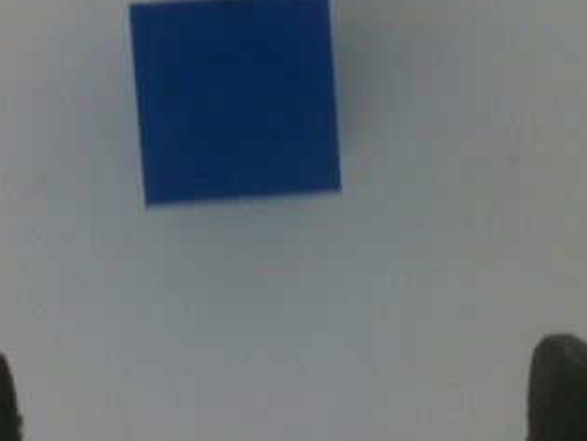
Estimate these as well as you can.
Relative to the camera, is the surface at (137, 169) nearer than the surface at (271, 132)? Format: JSON
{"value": false}
Determine the distance from the surface at (99, 19) to the surface at (371, 341). In m, please. Format: JSON
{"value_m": 0.133}
What depth would a depth sensor at the camera report for the surface at (113, 84)? In m, please. Format: JSON
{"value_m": 0.256}
Kindly provide the distance between the surface at (271, 132) and the surface at (86, 162). In m, please. Format: JSON
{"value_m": 0.077}
